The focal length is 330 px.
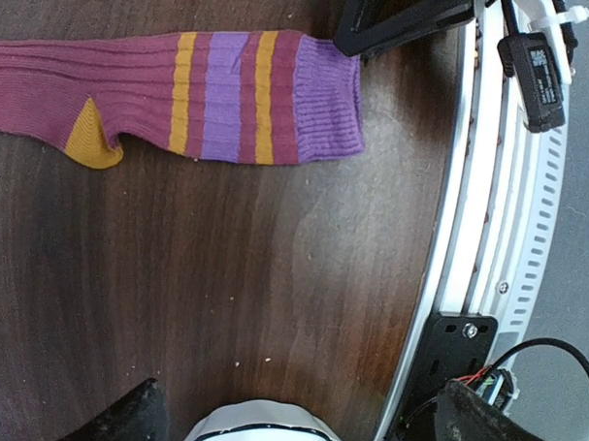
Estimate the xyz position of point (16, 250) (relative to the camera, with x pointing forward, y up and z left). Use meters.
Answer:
(0.183, -0.020, 0.207)

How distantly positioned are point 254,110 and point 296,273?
0.349 feet

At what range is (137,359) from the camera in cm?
20.4

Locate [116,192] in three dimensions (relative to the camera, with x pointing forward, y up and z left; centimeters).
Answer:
(18.9, 1.9, 11.4)

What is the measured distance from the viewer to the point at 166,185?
19.3 centimetres

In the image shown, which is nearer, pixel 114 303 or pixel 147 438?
pixel 147 438

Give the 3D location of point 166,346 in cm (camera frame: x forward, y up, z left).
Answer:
(20.6, -8.8, 9.0)

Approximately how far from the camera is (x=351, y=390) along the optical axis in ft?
0.748

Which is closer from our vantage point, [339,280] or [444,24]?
[444,24]

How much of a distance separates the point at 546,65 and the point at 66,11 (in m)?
0.303

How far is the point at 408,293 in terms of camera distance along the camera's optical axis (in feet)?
0.729

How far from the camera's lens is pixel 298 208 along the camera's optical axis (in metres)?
0.205

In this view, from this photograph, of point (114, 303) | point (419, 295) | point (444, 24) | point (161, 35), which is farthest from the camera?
point (419, 295)

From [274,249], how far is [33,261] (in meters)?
0.180

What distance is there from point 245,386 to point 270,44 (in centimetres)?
23.3

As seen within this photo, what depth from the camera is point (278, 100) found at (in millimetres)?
189

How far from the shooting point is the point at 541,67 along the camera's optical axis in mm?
117

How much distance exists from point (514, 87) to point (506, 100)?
0.017 meters

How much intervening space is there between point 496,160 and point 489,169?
0.035ft

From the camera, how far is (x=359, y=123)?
192mm

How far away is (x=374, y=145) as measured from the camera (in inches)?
8.09

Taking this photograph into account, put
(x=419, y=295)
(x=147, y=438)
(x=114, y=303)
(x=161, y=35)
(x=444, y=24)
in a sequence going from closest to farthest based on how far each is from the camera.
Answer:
1. (x=147, y=438)
2. (x=444, y=24)
3. (x=161, y=35)
4. (x=114, y=303)
5. (x=419, y=295)

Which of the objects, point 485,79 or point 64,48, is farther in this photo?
point 485,79
